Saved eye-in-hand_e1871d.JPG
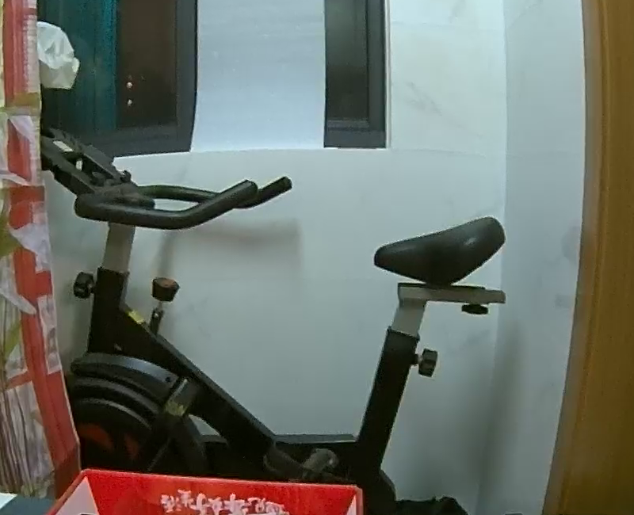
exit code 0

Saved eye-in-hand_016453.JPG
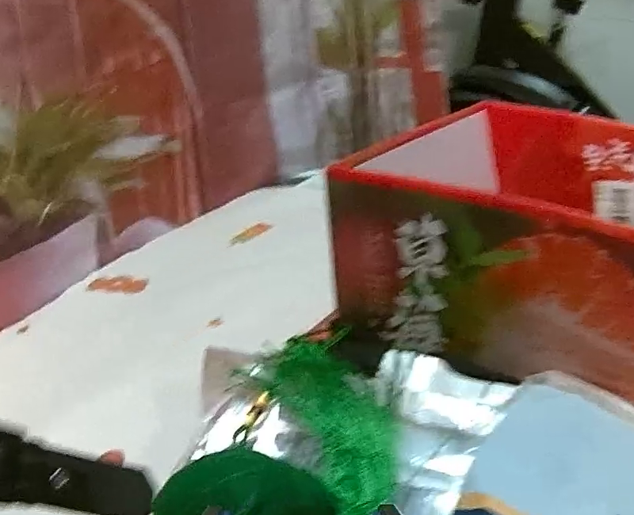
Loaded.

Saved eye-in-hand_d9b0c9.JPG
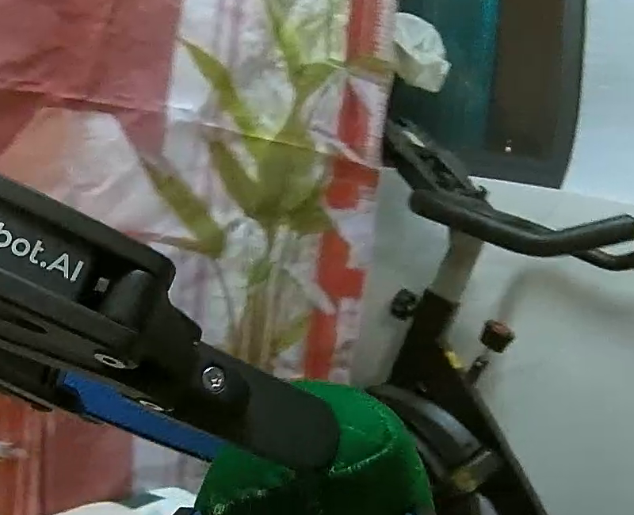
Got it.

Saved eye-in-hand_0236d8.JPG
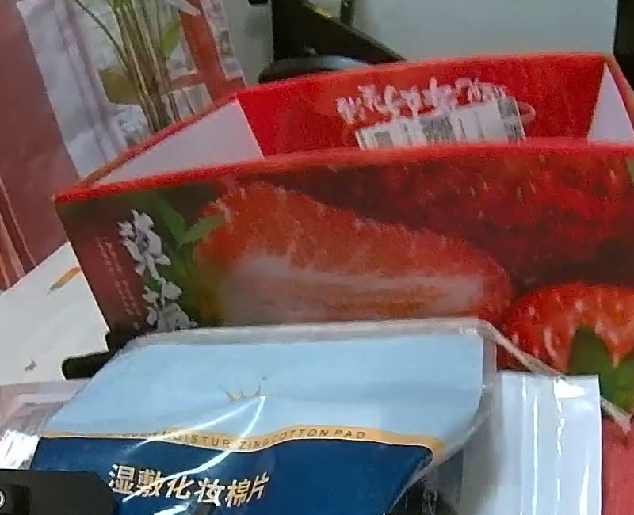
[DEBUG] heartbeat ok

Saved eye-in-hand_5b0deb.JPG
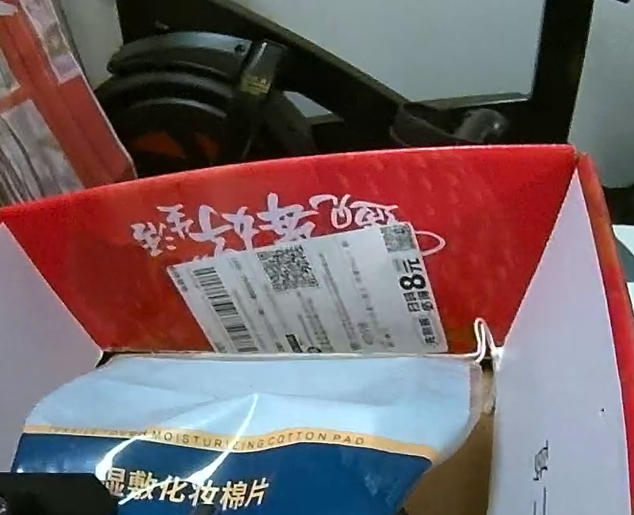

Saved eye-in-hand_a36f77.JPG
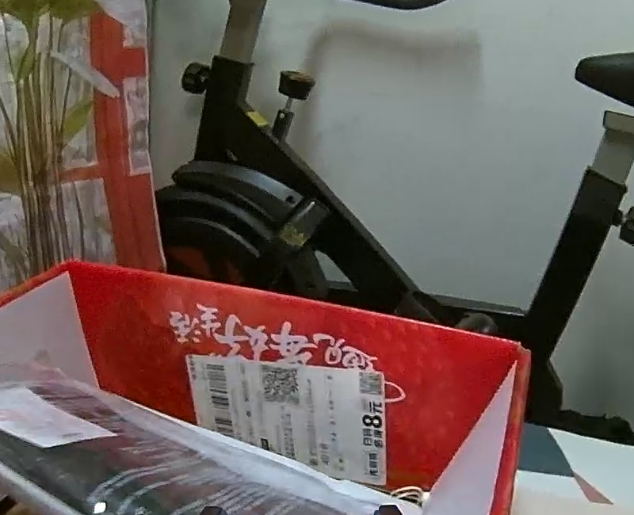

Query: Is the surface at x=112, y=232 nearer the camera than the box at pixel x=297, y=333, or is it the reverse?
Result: the box at pixel x=297, y=333
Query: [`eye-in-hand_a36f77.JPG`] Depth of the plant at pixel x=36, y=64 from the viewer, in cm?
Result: 63 centimeters
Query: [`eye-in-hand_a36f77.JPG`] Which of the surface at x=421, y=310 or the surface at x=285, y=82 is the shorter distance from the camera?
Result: the surface at x=421, y=310
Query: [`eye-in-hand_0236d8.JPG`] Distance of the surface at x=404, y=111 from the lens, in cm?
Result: 43 centimeters
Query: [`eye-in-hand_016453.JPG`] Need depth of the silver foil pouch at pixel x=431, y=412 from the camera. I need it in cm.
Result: 24 centimeters
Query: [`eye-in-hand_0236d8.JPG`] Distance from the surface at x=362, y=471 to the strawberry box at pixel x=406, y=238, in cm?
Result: 12 centimeters
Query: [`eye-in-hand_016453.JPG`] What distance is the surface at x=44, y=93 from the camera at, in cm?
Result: 46 centimeters
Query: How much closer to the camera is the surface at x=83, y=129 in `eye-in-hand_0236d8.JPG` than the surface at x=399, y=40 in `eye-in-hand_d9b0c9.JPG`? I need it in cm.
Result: 61 centimeters
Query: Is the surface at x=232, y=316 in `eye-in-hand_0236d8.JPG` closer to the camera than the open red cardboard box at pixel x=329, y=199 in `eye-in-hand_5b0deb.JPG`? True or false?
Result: false
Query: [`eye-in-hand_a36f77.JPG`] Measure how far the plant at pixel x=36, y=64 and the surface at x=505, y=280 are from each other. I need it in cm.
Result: 87 centimeters
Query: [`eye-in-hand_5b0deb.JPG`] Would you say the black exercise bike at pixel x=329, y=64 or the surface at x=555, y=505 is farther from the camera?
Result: the black exercise bike at pixel x=329, y=64
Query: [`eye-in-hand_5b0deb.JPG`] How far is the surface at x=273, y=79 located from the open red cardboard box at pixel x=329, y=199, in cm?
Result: 59 centimeters
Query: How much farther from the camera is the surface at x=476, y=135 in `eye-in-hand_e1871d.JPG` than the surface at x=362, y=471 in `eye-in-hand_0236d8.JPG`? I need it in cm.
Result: 115 centimeters
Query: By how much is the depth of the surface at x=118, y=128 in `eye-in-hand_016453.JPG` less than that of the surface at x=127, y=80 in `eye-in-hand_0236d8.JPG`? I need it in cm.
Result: 22 centimeters
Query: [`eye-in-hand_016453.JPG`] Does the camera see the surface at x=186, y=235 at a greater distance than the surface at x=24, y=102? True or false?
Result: true
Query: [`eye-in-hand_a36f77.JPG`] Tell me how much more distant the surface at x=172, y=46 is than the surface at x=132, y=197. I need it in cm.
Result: 34 centimeters
